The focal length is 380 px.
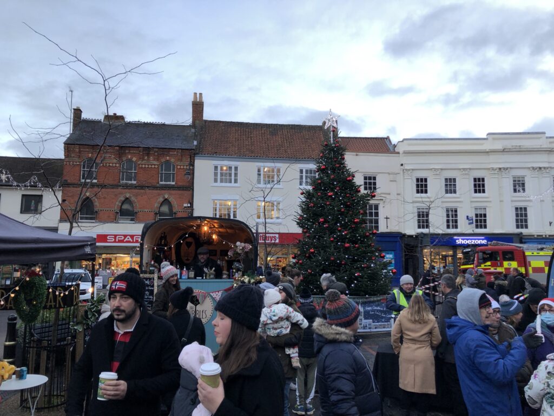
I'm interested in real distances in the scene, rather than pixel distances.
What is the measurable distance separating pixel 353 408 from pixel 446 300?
11.6ft

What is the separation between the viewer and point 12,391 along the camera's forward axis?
6441 millimetres

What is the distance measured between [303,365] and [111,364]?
11.1 ft

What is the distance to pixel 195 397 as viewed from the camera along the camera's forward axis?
215 centimetres

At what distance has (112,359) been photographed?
119 inches

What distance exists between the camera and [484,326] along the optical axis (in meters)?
3.32

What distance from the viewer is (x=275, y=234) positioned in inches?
1134

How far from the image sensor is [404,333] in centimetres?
527

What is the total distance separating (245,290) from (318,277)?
32.0 ft

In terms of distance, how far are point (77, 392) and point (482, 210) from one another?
109ft

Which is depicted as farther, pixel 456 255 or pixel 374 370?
pixel 456 255

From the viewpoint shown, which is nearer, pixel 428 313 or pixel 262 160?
pixel 428 313

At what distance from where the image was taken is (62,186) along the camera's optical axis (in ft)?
93.9

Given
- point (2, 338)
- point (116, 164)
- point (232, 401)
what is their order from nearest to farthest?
point (232, 401)
point (2, 338)
point (116, 164)

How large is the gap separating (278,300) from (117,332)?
243cm

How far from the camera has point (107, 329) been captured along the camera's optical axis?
310 cm

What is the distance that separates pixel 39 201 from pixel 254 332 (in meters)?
34.9

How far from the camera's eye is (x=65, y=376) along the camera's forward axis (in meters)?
5.86

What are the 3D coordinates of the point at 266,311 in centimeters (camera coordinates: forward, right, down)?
(516, -13, 139)

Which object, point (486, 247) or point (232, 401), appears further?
point (486, 247)

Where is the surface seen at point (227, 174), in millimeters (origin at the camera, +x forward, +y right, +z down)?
(29438, -3799, -2553)

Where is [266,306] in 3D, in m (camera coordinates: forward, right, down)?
(5.22, -0.14, 1.34)

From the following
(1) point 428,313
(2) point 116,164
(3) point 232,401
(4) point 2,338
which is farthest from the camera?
(2) point 116,164
